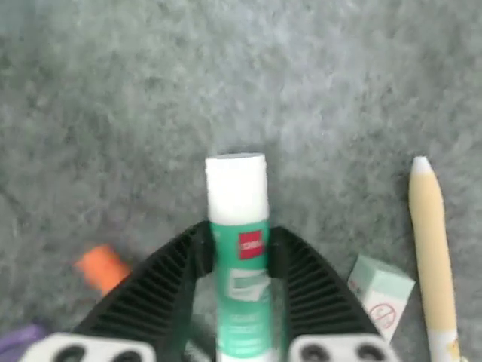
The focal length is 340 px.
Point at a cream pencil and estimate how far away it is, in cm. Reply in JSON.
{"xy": [428, 226], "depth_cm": 12.2}
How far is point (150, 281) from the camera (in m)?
0.094
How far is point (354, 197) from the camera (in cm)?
12.6
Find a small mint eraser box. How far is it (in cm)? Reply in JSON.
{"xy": [382, 290], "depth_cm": 11.7}
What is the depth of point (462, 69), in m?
0.121
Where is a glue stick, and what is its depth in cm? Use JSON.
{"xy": [236, 188], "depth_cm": 10.6}
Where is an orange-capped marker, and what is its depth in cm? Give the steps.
Pixel: (102, 265)
Opposite edges: (87, 282), (116, 253)
Apparent span = √((116 − 87)² + (282 − 253)²) = 41 px
Actual span ≈ 1.5 cm
Depth = focal length × actual span / apparent span = 340 × 1.5 / 41 = 12.4 cm
